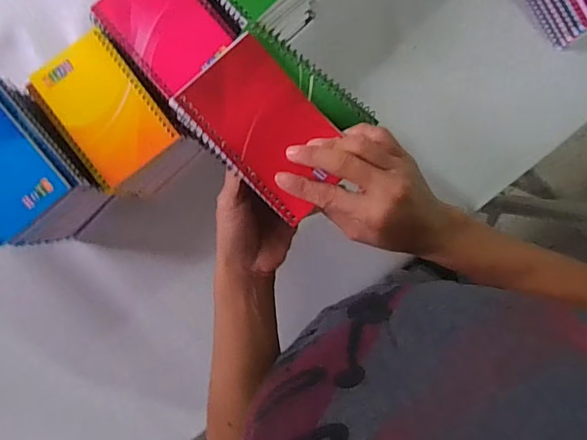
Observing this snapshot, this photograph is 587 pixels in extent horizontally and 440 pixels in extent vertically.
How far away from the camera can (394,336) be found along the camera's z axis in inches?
12.87

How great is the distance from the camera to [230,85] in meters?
0.36

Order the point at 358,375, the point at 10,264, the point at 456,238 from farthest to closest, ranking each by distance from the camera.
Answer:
the point at 10,264 → the point at 456,238 → the point at 358,375

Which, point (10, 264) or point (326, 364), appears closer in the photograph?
point (326, 364)

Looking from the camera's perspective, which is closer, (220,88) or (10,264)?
(220,88)

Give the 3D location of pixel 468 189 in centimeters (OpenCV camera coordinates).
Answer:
(20.5, -3.6, 55.2)

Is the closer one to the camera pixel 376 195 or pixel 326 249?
pixel 376 195

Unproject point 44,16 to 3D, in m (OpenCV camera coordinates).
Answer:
(-0.286, -0.235, 0.541)

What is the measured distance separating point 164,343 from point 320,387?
11.23 inches

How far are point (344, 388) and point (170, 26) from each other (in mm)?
348

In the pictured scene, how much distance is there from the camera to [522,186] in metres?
1.34

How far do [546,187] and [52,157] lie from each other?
125.4 cm

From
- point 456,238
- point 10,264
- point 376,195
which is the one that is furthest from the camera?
point 10,264

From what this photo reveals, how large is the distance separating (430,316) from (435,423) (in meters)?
0.08

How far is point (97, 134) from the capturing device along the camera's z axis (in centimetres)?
43.8

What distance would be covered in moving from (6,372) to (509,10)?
0.72m

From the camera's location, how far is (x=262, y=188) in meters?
0.36

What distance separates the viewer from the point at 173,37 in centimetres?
43.5

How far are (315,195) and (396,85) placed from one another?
27.1cm

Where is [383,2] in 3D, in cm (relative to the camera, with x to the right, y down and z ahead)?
(10.6, -25.3, 55.2)

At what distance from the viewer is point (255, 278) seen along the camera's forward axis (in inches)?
15.73

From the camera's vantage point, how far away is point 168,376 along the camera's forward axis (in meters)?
0.54

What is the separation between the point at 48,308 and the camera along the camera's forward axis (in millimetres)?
531
